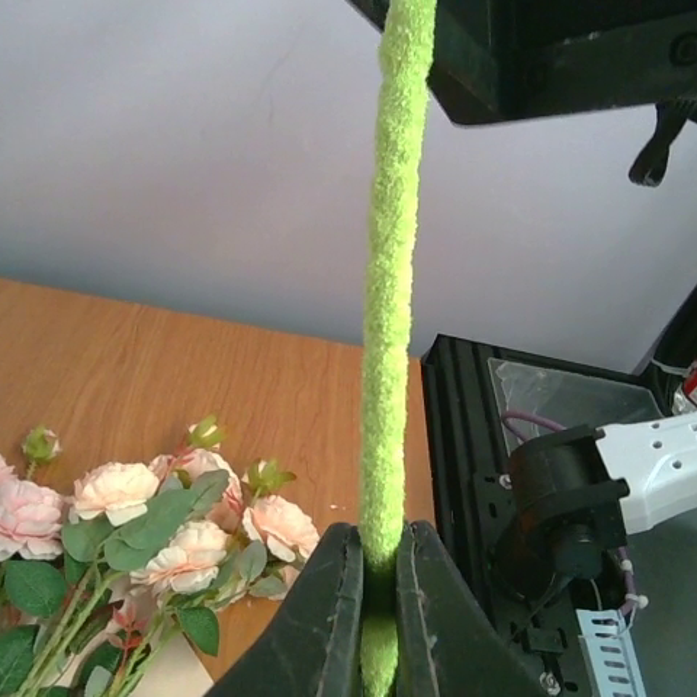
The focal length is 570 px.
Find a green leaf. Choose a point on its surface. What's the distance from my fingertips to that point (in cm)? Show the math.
Where the fingertips would meet: at (377, 558), depth ≈ 9.5 cm
Green leaf: at (34, 584), depth ≈ 34.5 cm
Ahead = object depth - fingertip depth = 34.5 - 9.5 = 25.0 cm
Right of the fingertips ≈ -20.8 cm
Down from the fingertips ≈ 10.9 cm
Straight-line distance = √(ahead² + right² + down²) = √(25.0² + (-20.8)² + 10.9²) = 34.3 cm
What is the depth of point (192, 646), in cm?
38.4
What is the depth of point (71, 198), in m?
0.60
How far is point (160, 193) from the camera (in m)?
0.60
